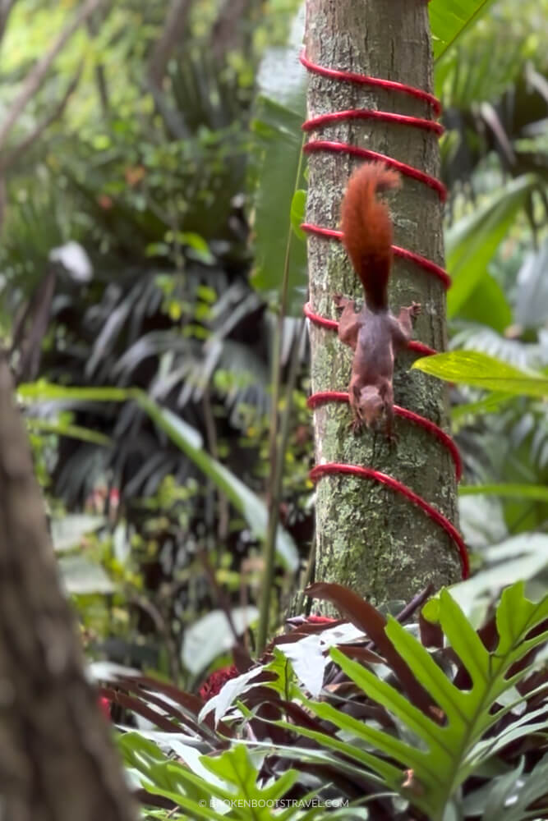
Whats the length of the red squirrel near (375, 310)
Answer in a sentence.
From one end to the other, the red squirrel near (375, 310) is roughly 1.1 feet.

